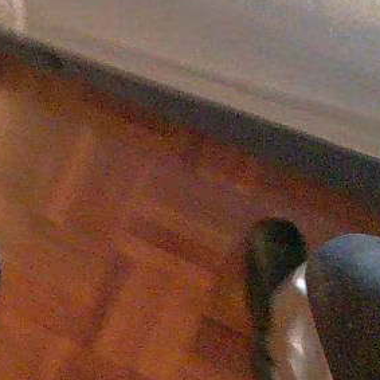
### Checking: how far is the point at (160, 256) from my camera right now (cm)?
Roughly 68.3 centimetres

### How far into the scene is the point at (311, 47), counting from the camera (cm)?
Roughly 34.6 centimetres

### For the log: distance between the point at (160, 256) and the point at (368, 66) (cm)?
Roughly 40.1 centimetres

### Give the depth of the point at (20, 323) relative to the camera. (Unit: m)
Roughly 0.667 metres

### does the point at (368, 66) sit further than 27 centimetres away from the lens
Yes

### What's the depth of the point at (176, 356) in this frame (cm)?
Roughly 67.8 centimetres

